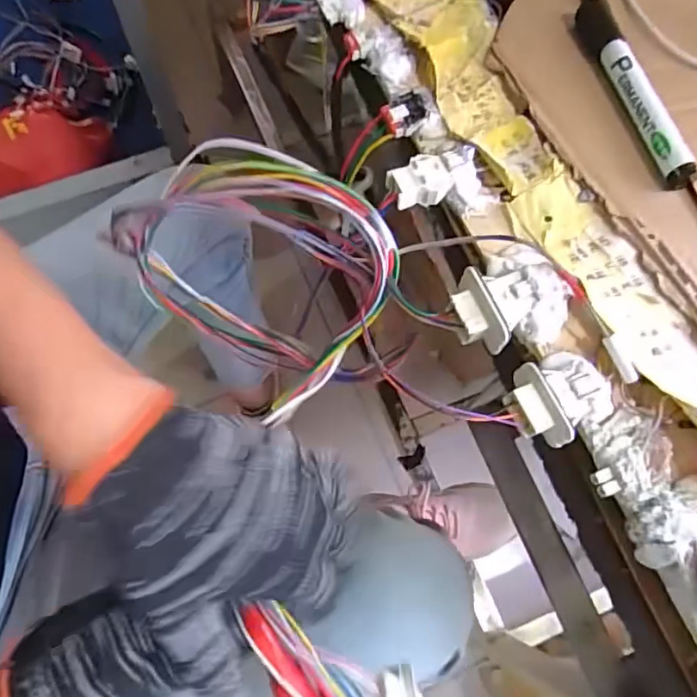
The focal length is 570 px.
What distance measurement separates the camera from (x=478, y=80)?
34.9 centimetres

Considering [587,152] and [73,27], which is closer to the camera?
[587,152]

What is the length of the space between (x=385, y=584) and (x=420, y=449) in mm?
452

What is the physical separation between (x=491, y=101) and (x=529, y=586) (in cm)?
83.4

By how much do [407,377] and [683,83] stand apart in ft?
2.818

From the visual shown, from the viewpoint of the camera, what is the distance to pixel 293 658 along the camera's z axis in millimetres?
256

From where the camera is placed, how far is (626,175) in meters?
0.325

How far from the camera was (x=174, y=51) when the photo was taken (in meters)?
1.814

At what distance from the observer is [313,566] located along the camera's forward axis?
259 mm

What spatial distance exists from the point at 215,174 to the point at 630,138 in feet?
0.776

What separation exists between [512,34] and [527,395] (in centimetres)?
23.9

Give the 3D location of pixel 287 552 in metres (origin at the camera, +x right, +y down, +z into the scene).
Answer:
(-0.026, 0.087, 0.242)

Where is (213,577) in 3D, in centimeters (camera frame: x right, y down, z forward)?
(-5.5, 9.3, 23.1)

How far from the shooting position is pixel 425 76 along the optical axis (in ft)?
1.146

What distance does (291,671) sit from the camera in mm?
254

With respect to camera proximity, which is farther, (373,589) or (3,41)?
(3,41)

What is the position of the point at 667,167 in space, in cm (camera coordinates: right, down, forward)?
(17.8, -10.1, 31.8)

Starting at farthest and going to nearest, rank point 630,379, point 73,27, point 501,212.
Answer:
1. point 73,27
2. point 501,212
3. point 630,379

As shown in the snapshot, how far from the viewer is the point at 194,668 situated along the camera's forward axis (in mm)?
235

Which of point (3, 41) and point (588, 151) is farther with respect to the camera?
point (3, 41)

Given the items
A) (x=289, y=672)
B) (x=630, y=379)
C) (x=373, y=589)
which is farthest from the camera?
(x=373, y=589)

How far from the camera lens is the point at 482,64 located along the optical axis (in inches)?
13.90

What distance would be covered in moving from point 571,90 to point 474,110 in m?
0.062
